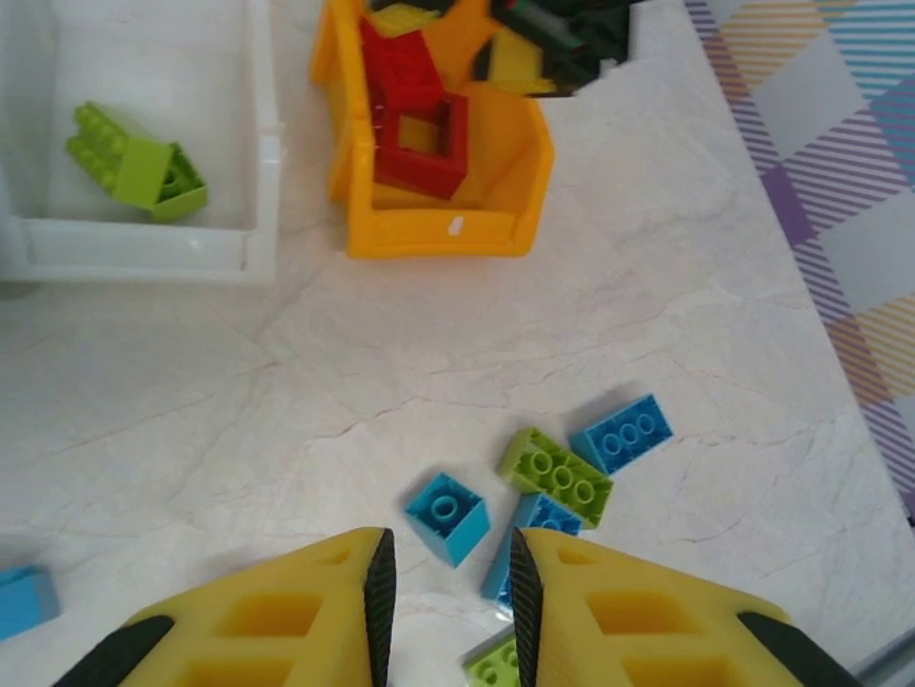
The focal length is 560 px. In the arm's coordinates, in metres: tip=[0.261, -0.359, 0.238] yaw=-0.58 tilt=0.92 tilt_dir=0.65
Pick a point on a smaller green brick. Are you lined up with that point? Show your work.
Smaller green brick: at (493, 666)
Where the gripper would land, going straight down: (272, 572)
Offset right in the picture ≈ 0.115 m
Offset up in the picture ≈ -0.046 m
Picture right, in the arm's axes = (cos(yaw), sin(yaw)) = (cos(-0.58), sin(-0.58)) = (0.836, -0.548)
Picture up, in the arm's axes = (-sin(yaw), cos(yaw)) = (0.548, 0.836)
Move = offset right × picture right + offset up × picture up = 0.115 × (0.836, -0.548) + (-0.046) × (0.548, 0.836) = (0.071, -0.101) m
New position = tip + move = (0.261, -0.359) + (0.071, -0.101) = (0.332, -0.460) m
Distance to move = √(0.071² + (-0.101)²) = 0.123 m
Lined up (within 0.02 m)? 0.123 ≥ 0.02, so no
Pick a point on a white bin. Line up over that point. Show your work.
White bin: at (186, 65)
Where the gripper would land, going straight down: (272, 572)
Offset right in the picture ≈ -0.087 m
Offset up in the picture ≈ 0.288 m
Picture right, in the arm's axes = (cos(yaw), sin(yaw)) = (cos(-0.58), sin(-0.58)) = (0.836, -0.548)
Picture up, in the arm's axes = (-sin(yaw), cos(yaw)) = (0.548, 0.836)
Move = offset right × picture right + offset up × picture up = -0.087 × (0.836, -0.548) + 0.288 × (0.548, 0.836) = (0.085, 0.288) m
New position = tip + move = (0.261, -0.359) + (0.085, 0.288) = (0.346, -0.071) m
Distance to move = √(0.085² + 0.288²) = 0.300 m
Lined up to begin with (within 0.02 m)? 0.300 ≥ 0.02, so no
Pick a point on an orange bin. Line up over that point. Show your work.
Orange bin: at (491, 218)
Where the gripper would land, going straight down: (272, 572)
Offset right in the picture ≈ 0.098 m
Offset up in the picture ≈ 0.198 m
Picture right, in the arm's axes = (cos(yaw), sin(yaw)) = (cos(-0.58), sin(-0.58)) = (0.836, -0.548)
Picture up, in the arm's axes = (-sin(yaw), cos(yaw)) = (0.548, 0.836)
Move = offset right × picture right + offset up × picture up = 0.098 × (0.836, -0.548) + 0.198 × (0.548, 0.836) = (0.190, 0.112) m
New position = tip + move = (0.261, -0.359) + (0.190, 0.112) = (0.451, -0.247) m
Distance to move = √(0.190² + 0.112²) = 0.221 m
Lined up to begin with (within 0.02 m)? 0.221 ≥ 0.02, so no
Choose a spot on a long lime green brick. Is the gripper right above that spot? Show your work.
Long lime green brick: at (122, 156)
Where the gripper would land, going straight down: (272, 572)
Offset right in the picture ≈ -0.096 m
Offset up in the picture ≈ 0.175 m
Picture right, in the arm's axes = (cos(yaw), sin(yaw)) = (cos(-0.58), sin(-0.58)) = (0.836, -0.548)
Picture up, in the arm's axes = (-sin(yaw), cos(yaw)) = (0.548, 0.836)
Move = offset right × picture right + offset up × picture up = -0.096 × (0.836, -0.548) + 0.175 × (0.548, 0.836) = (0.016, 0.199) m
New position = tip + move = (0.261, -0.359) + (0.016, 0.199) = (0.277, -0.160) m
Distance to move = √(0.016² + 0.199²) = 0.200 m
Lined up (within 0.02 m)? 0.200 ≥ 0.02, so no
